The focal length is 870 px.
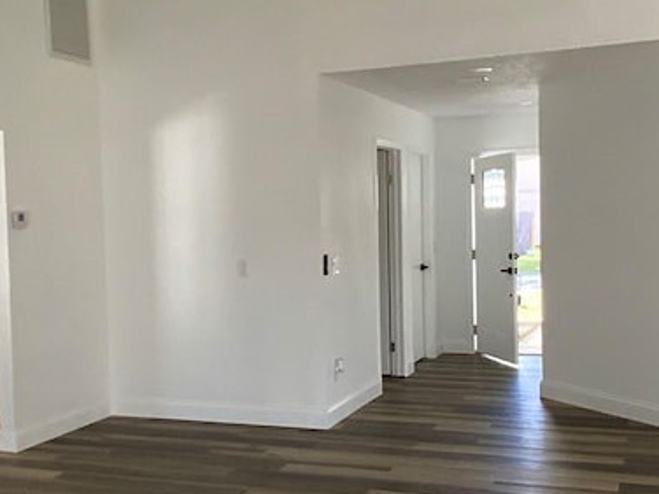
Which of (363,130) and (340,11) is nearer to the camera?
(340,11)

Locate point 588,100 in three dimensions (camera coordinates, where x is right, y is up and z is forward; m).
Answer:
(1.90, 1.08, 6.59)

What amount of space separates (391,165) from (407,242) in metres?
0.75

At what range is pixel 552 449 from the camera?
5.52 meters

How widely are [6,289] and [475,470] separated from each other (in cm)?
318

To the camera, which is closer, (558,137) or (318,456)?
(318,456)

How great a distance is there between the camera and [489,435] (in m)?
5.89

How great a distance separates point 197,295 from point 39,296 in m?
1.13

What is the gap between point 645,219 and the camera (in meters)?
6.17

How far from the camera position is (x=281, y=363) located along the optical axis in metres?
6.19

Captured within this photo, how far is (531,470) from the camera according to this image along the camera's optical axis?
5.06 meters

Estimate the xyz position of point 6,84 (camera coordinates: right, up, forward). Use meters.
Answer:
(-2.10, 1.06, 5.60)

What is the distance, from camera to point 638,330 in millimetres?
6246

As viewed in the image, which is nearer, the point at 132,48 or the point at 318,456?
the point at 318,456

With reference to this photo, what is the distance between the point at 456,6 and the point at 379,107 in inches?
73.0

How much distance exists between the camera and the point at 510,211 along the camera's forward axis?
29.8 ft

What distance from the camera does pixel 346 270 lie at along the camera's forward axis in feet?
21.5

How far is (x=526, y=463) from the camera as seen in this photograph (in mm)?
5204

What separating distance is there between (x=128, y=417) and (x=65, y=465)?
125cm

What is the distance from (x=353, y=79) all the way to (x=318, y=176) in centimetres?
81

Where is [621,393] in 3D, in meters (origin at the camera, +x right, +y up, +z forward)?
(2.09, -1.05, 6.42)
